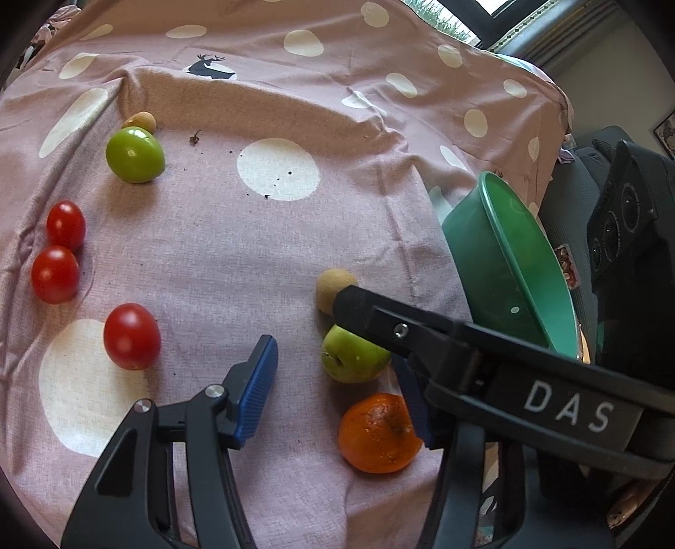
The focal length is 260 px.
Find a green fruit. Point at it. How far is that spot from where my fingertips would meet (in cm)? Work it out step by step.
Where the fingertips would meet: at (337, 344), depth ≈ 13.1 cm
Green fruit: at (350, 359), depth ≈ 11.3 cm
Forward = object depth - fingertip depth = 11.3 - 13.1 = -1.8 cm
Right of the fingertips ≈ 0.6 cm
Down from the fingertips ≈ 0.3 cm
Distance = sqrt(forward^2 + right^2 + down^2) = sqrt((-1.8)^2 + 0.6^2 + 0.3^2) = 1.9 cm
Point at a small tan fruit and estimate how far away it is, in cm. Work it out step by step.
Pixel: (331, 281)
Edges: (317, 305), (346, 270)
Size in the image = sqrt((346 - 317)^2 + (305 - 270)^2) = 45 px
Real size ≈ 2.5 cm
Depth = focal length * real size / size in the image = 260 * 2.5 / 45 = 14.4 cm
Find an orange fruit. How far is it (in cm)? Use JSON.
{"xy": [376, 437], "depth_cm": 9.7}
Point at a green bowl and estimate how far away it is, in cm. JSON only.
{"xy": [514, 284], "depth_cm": 13.5}
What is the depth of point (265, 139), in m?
0.190
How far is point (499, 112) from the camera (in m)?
0.430
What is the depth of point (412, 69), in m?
0.384
